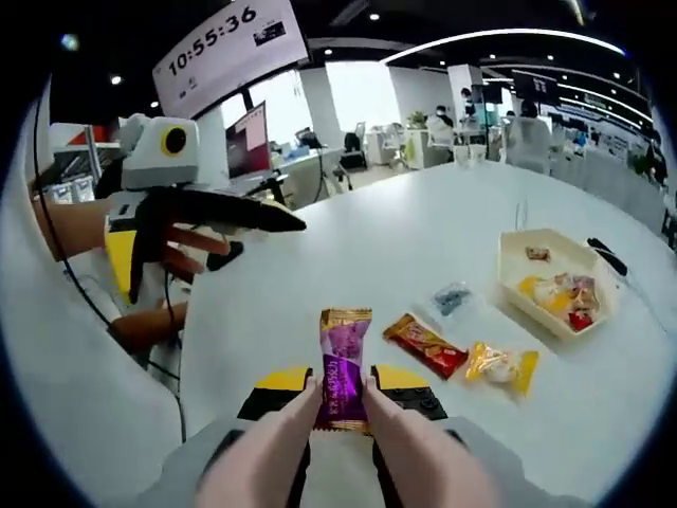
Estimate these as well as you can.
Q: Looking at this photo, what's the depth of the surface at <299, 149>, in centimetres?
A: 223.1 centimetres.
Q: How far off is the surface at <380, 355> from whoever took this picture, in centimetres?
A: 20.9 centimetres.
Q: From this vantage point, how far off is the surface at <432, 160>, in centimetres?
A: 334.4 centimetres.
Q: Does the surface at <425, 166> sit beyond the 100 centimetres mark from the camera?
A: Yes.
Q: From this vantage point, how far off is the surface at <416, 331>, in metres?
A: 0.209 metres.
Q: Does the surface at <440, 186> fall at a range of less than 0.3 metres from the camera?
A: No.
